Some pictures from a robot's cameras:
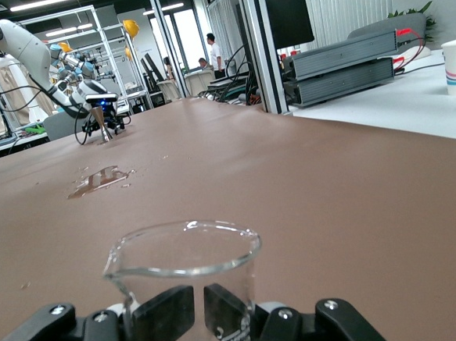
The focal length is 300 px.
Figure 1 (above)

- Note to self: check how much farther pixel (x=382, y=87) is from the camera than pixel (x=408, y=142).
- approx. 37.2 cm
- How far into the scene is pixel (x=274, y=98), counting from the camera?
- approx. 64.4 cm
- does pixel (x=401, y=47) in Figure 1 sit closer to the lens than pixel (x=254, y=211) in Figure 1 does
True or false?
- false
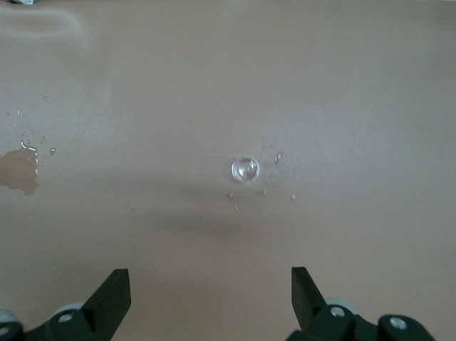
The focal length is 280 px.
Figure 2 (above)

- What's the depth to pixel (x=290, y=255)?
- approx. 56.2 cm
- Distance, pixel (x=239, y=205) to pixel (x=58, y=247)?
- approx. 43.7 cm
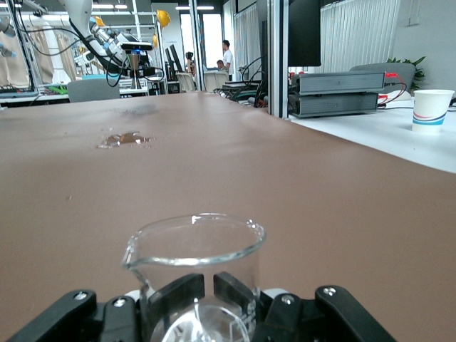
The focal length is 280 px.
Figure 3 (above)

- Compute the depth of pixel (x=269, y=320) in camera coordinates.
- approx. 10.4 cm
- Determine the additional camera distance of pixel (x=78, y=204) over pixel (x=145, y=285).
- approx. 23.3 cm
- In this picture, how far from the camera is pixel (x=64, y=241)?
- approx. 25.9 cm
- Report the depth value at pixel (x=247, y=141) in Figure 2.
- approx. 56.7 cm
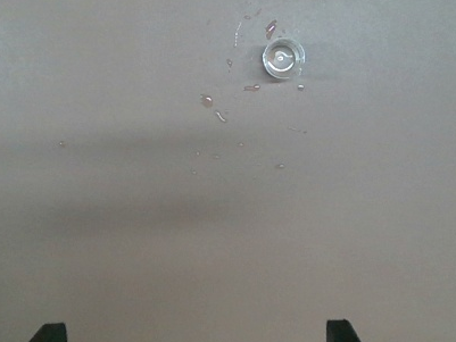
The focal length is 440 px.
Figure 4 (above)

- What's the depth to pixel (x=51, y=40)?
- approx. 59.6 cm
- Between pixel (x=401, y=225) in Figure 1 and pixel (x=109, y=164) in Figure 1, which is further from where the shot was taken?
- pixel (x=109, y=164) in Figure 1
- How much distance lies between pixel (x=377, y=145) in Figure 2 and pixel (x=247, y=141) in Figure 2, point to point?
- approx. 25.2 cm
